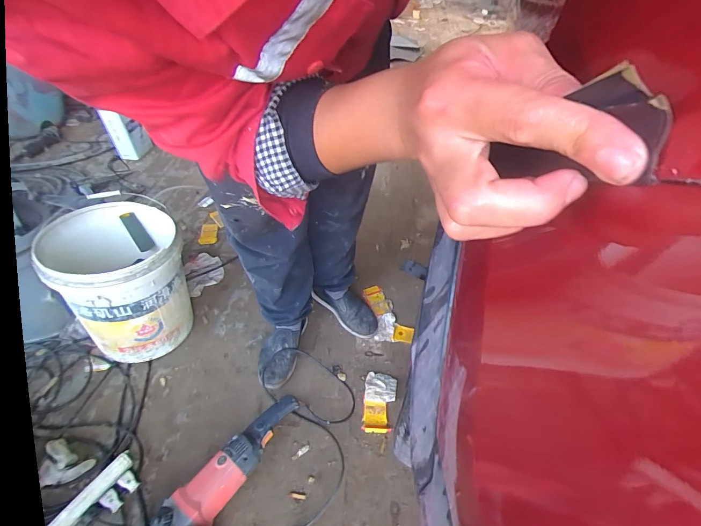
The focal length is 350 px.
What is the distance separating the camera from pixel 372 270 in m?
1.329

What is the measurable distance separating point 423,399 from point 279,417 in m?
0.634

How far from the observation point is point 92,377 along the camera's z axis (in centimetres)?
96.8

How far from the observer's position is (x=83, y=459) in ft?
2.739

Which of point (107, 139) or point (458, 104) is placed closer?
point (458, 104)

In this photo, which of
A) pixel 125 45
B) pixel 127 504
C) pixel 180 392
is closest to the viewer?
pixel 125 45

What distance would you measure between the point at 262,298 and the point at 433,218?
883mm

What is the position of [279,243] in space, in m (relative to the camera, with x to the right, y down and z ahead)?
(-0.159, -0.043, 0.782)

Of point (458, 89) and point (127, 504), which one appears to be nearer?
point (458, 89)

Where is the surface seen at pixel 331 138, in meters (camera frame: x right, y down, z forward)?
(-0.015, -0.103, 0.289)

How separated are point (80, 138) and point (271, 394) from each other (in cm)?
174.6

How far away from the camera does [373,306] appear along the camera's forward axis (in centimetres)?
119.7

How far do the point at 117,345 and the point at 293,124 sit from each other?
925mm

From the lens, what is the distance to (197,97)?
0.904ft

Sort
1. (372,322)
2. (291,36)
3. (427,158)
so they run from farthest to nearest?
(372,322) → (291,36) → (427,158)

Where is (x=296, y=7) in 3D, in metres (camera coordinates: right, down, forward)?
(-0.033, -0.156, 0.213)

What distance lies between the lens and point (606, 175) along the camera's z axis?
13.3cm

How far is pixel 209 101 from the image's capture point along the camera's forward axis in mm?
286

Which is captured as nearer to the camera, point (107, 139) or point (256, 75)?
point (256, 75)

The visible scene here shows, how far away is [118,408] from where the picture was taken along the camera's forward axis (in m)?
0.925

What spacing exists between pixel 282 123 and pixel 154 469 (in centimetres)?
88.4

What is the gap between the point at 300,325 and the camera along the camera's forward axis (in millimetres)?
1055

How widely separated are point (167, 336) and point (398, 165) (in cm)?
135.3
